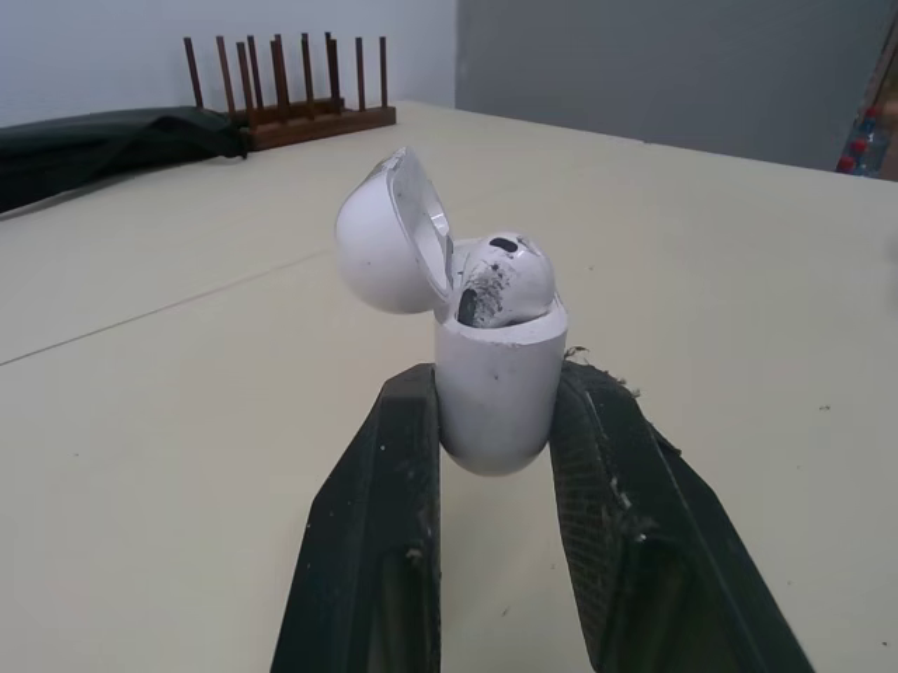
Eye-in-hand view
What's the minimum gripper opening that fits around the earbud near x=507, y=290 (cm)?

1.3 centimetres

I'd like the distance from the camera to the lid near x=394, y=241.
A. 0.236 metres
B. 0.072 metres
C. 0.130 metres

B

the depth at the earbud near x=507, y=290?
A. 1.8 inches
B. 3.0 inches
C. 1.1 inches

B

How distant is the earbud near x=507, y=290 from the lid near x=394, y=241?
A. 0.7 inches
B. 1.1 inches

A

